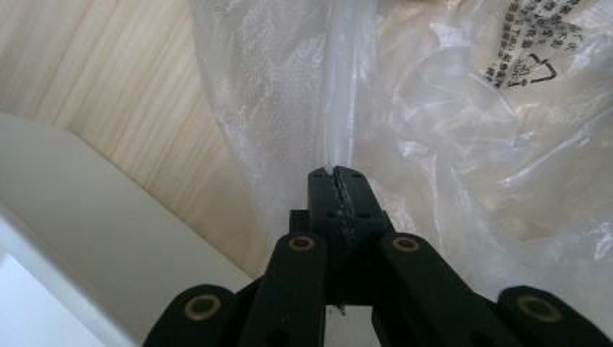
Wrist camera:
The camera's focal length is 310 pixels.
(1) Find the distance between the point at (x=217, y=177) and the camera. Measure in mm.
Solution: 152 mm
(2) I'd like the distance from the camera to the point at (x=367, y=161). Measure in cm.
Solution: 13 cm
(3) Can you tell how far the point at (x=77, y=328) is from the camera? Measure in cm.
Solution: 17 cm
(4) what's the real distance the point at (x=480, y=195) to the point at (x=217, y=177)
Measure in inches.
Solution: 4 in
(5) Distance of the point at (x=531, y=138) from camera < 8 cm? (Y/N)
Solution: N
